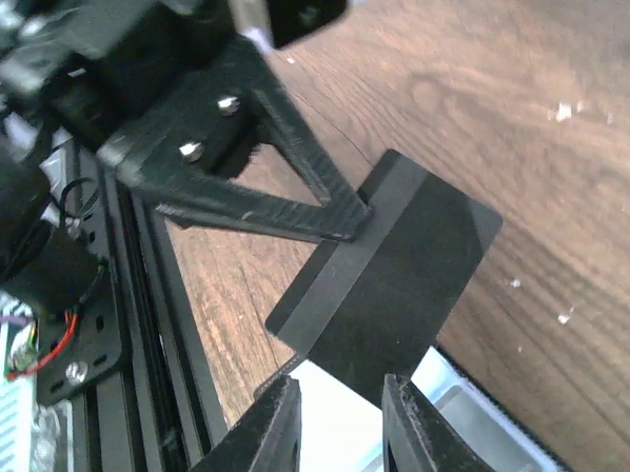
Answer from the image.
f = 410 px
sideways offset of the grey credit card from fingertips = 67 millimeters to the right
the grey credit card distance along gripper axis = 74 millimeters
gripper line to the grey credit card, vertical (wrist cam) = 91 millimeters down
